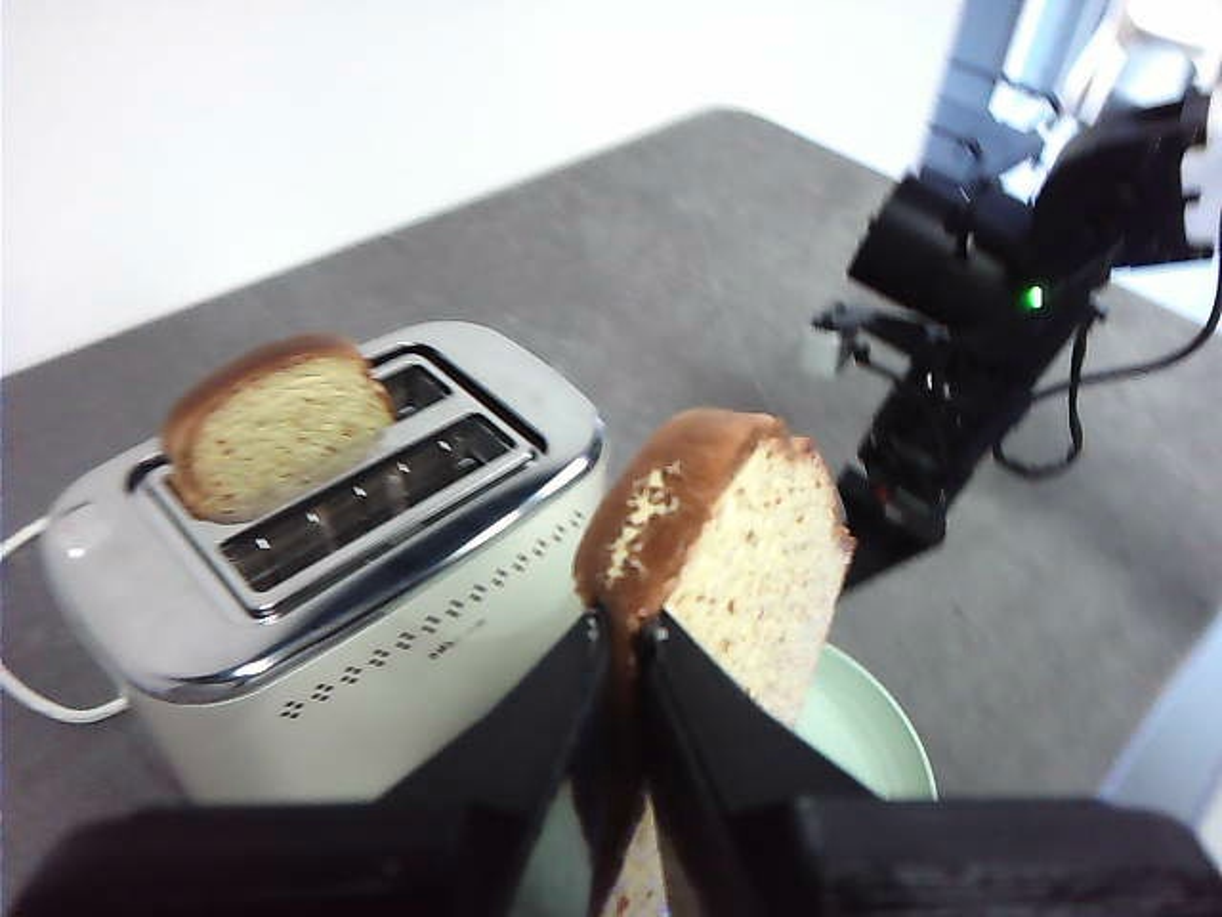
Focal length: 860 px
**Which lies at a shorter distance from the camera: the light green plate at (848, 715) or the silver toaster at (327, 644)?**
the silver toaster

